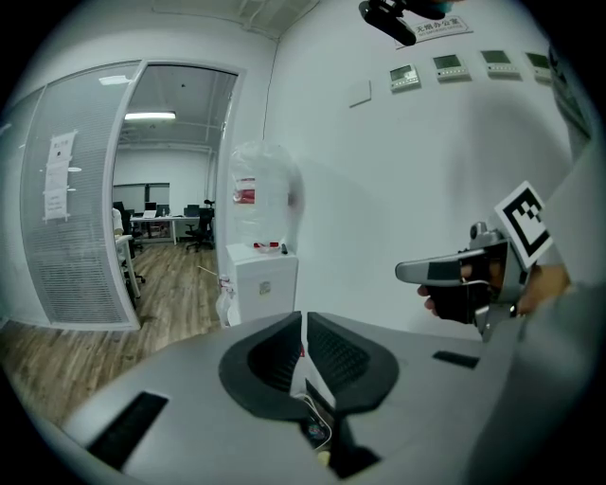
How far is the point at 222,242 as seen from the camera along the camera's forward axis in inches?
43.21

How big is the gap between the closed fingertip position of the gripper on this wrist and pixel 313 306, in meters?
0.538

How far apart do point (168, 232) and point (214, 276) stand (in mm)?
2651

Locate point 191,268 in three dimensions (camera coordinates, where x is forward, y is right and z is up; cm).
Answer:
(216.7, -195.0, -44.1)

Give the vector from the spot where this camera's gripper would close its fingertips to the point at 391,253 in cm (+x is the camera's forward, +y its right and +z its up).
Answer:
(21.8, 22.0, 2.9)

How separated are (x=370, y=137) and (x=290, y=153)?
45.1 centimetres

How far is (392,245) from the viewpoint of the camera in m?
0.325

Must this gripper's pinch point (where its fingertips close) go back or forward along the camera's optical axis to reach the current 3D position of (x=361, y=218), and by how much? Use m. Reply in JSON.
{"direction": "forward", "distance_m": 0.283}

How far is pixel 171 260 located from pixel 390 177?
3.527m

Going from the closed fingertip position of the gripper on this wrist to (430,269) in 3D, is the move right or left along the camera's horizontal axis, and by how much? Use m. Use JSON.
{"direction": "right", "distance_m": 0.134}

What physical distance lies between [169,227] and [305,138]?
441.4 cm

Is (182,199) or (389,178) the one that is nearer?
(389,178)

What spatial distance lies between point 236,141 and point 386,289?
1329 mm

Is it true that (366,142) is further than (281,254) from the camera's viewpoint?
No

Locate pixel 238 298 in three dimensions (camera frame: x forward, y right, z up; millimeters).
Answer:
(535, -258, -225)

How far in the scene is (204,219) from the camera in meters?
3.075

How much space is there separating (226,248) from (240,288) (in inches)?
9.28

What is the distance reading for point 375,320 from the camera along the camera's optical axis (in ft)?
1.200

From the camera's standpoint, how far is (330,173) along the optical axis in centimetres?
47.1

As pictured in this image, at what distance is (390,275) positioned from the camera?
33.1 cm

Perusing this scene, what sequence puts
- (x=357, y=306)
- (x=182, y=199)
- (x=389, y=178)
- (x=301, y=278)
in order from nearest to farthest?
(x=389, y=178), (x=357, y=306), (x=301, y=278), (x=182, y=199)

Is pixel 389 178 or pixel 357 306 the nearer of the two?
pixel 389 178

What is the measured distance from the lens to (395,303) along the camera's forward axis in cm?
32.0

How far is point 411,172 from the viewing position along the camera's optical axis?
0.266 m

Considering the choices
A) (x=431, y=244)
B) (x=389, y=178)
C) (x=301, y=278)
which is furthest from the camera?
(x=301, y=278)

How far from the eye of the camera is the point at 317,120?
19.19 inches

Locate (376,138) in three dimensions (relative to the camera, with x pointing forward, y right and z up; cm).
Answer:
(31.9, 20.8, 29.2)
